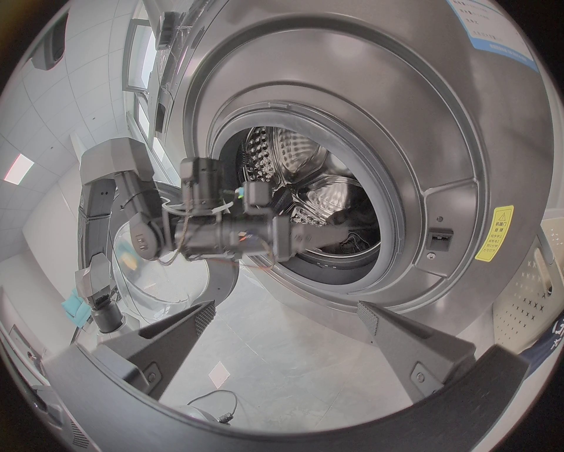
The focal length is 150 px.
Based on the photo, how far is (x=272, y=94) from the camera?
0.106m

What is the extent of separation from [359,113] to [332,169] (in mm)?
365

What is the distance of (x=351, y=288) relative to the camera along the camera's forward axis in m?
0.223

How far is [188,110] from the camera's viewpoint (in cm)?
16.8

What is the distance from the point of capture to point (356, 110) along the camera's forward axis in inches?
3.26

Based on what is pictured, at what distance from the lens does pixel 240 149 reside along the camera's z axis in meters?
0.248

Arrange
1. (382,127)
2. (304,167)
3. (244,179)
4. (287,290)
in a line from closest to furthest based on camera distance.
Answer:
(382,127) < (244,179) < (287,290) < (304,167)

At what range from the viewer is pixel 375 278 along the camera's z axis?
0.565 ft

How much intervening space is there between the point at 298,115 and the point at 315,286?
0.963 ft

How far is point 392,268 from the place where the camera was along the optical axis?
0.475 feet

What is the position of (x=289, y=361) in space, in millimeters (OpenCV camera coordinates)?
(24, 469, 420)

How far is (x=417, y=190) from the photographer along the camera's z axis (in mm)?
89

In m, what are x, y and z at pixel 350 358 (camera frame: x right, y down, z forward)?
(0.213, 0.411, 0.354)

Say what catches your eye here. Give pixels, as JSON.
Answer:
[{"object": "window", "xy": [139, 56]}, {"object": "lit rectangular lamp", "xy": [18, 169]}, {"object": "thin dark cable", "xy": [236, 402]}]

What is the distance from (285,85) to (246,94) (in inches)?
1.87

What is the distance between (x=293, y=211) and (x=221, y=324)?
0.656m

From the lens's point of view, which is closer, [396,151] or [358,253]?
[396,151]

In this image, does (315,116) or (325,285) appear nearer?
(315,116)
